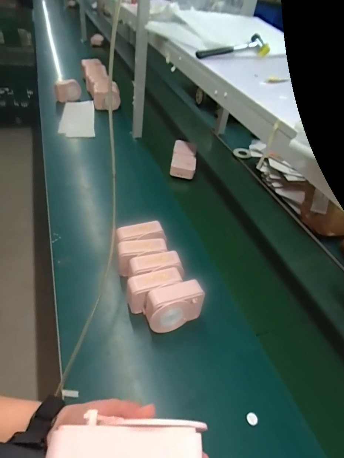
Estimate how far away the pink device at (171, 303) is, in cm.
68.6
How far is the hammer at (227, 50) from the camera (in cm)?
83.7
